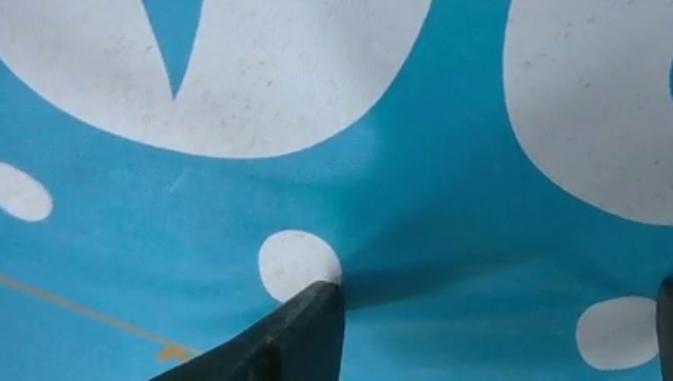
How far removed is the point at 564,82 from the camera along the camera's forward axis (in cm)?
11.5

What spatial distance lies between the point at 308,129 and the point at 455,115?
0.089 ft

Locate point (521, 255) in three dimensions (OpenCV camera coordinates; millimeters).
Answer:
(33, 12, 133)

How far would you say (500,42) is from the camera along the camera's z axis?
11.6cm

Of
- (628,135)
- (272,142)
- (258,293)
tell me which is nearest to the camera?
(628,135)

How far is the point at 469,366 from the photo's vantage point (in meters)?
0.152

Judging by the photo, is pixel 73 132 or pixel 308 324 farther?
pixel 73 132

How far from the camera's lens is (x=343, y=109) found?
0.133 m

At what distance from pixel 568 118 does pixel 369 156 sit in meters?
0.036

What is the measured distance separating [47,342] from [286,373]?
103 millimetres

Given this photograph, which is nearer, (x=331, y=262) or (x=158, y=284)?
(x=331, y=262)

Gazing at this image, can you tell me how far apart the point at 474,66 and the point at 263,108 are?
3.9 cm

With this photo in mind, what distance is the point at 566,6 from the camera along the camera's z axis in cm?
10.9

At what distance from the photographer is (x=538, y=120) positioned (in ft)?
0.394

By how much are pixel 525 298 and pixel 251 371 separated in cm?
5.9

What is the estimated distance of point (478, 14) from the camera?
0.379ft

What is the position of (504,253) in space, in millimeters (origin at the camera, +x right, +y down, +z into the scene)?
(31, 11, 134)

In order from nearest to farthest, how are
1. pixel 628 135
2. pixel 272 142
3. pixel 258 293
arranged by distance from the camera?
pixel 628 135, pixel 272 142, pixel 258 293

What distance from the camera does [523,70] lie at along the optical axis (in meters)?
0.117

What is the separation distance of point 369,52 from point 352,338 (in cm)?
6.3

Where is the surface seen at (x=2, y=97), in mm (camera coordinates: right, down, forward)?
(-62, -17, 161)

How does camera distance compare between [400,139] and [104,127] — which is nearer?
[400,139]

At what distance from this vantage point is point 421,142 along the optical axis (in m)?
0.130
